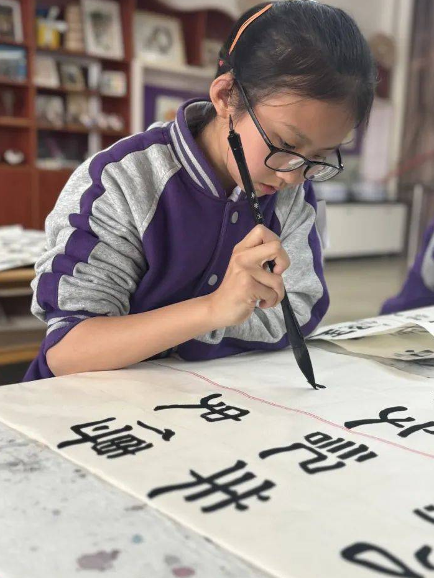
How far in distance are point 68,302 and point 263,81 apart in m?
0.36

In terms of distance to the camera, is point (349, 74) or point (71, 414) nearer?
point (71, 414)

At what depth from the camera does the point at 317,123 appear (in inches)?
32.4

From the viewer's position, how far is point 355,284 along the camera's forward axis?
16.9ft

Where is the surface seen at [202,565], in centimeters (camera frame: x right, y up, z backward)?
(-1, -17, -41)

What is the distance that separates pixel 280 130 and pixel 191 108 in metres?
0.23

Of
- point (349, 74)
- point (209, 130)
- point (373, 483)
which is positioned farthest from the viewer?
point (209, 130)

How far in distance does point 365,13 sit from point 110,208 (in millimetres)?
6447

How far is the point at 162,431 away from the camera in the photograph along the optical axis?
0.62 m

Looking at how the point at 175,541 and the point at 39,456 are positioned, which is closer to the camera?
the point at 175,541

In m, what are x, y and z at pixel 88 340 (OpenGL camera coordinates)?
(-0.15, -0.06, -0.83)

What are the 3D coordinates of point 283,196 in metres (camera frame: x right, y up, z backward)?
(0.10, 0.14, -1.07)

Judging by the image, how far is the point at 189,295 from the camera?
3.29 ft

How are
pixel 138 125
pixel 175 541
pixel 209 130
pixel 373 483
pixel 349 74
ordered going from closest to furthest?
1. pixel 175 541
2. pixel 373 483
3. pixel 349 74
4. pixel 209 130
5. pixel 138 125

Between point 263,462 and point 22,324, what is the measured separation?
5.04 feet

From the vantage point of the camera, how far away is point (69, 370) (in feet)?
2.82

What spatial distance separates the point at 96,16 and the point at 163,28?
23.4 inches

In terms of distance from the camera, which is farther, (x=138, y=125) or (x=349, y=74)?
(x=138, y=125)

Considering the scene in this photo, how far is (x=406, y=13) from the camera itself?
21.5 ft

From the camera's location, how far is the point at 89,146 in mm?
5142

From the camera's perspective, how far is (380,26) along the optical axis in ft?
22.1

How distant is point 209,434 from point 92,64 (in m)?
4.75

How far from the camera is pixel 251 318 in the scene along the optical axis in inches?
37.0
